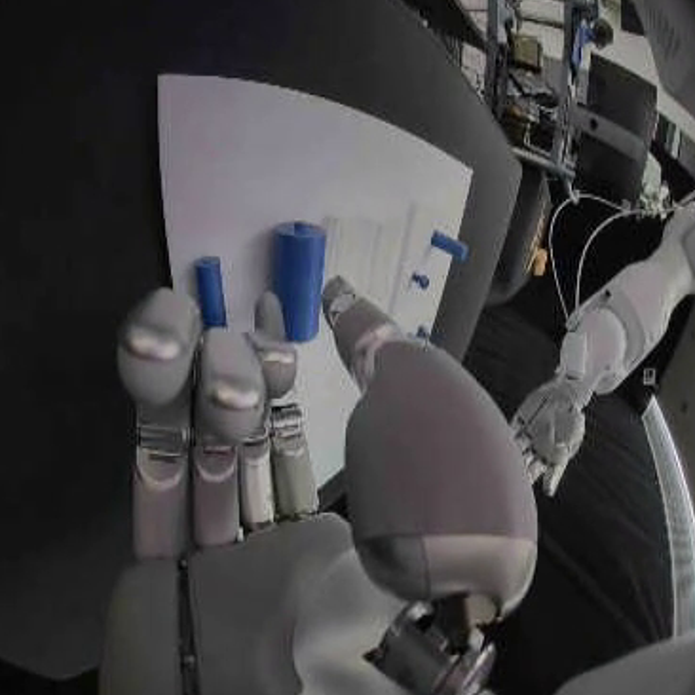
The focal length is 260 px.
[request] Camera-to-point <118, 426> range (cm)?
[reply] 11.8 cm
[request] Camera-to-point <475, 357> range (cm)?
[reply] 164.2 cm
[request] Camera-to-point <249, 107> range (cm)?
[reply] 10.7 cm
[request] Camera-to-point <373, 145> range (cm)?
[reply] 17.5 cm
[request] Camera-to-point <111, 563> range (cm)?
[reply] 13.5 cm
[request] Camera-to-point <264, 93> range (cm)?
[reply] 10.9 cm
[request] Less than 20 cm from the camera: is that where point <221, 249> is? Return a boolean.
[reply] true
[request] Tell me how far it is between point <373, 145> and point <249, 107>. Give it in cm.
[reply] 10.0 cm
